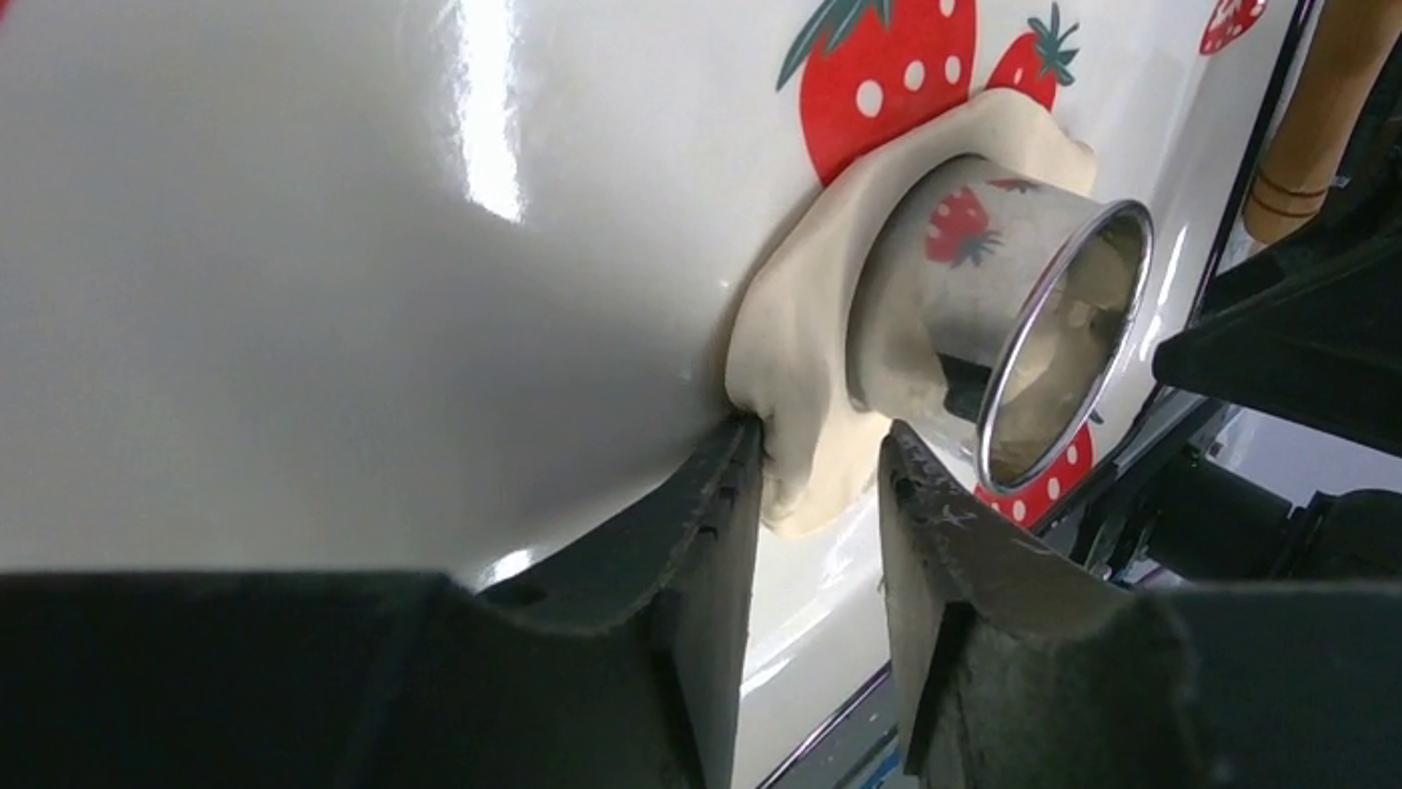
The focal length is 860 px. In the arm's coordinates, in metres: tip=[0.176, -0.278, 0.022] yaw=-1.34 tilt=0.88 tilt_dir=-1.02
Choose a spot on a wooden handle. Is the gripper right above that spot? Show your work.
Wooden handle: at (1360, 23)
Spot straight below the gripper: (795, 424)
Gap right in the image ≈ 0.295 m
Gap up in the image ≈ 0.008 m
Image right, in the arm's axes = (cos(yaw), sin(yaw)) = (cos(-1.34), sin(-1.34)) = (0.229, -0.973)
Image up, in the arm's axes = (-sin(yaw), cos(yaw)) = (0.973, 0.229)
Move = gap right × image right + gap up × image up = 0.295 × (0.229, -0.973) + 0.008 × (0.973, 0.229) = (0.075, -0.285) m
Target = tip + move = (0.176, -0.278) + (0.075, -0.285) = (0.251, -0.563) m
Length of the move = √(0.075² + (-0.285)²) = 0.295 m
Lined up (within 0.02 m)? 0.295 ≥ 0.02, so no
